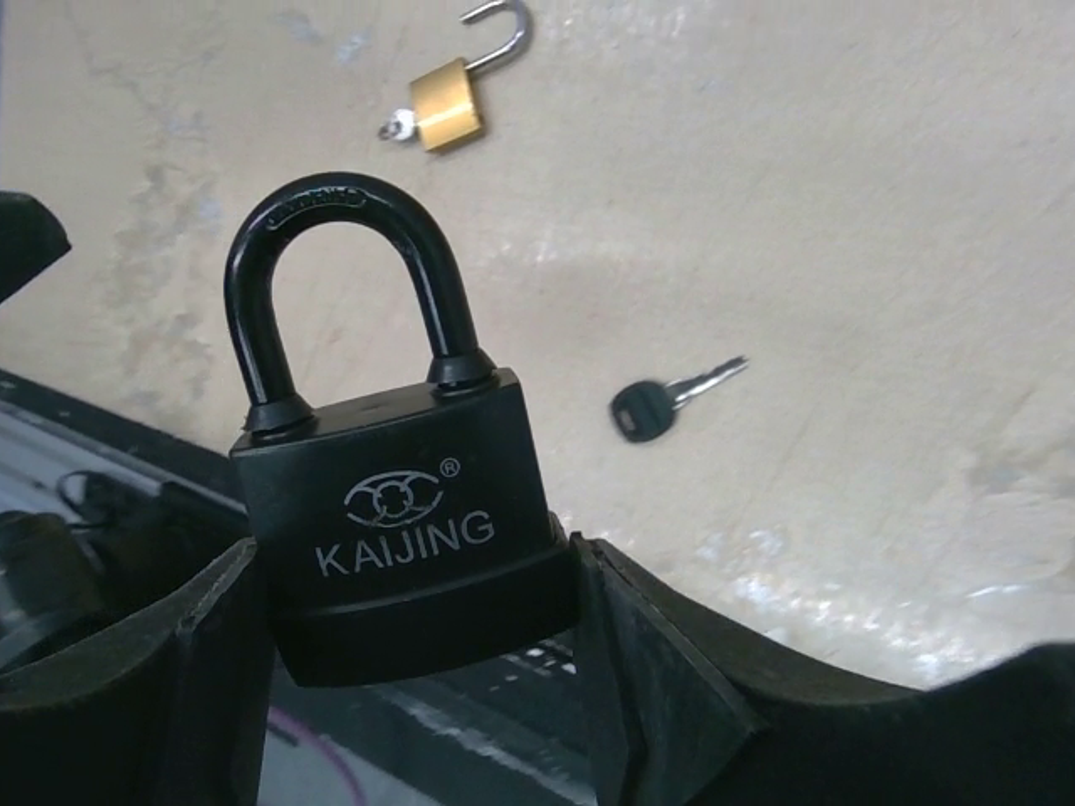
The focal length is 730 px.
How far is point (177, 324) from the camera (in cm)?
47.7
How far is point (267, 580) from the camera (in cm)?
12.3
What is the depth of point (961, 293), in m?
0.28
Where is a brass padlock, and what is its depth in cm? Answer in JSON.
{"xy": [442, 118], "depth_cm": 35.8}
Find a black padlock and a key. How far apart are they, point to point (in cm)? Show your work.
Black padlock: pixel (412, 544), depth ≈ 12.3 cm
Key: pixel (645, 407), depth ≈ 33.1 cm
Gap across the image ≈ 10.2 cm
Depth gap = 33.1 - 12.3 = 20.8 cm
Total distance = √(gap across the image² + depth gap²) = √(10.2² + 20.8²) = 23.2 cm
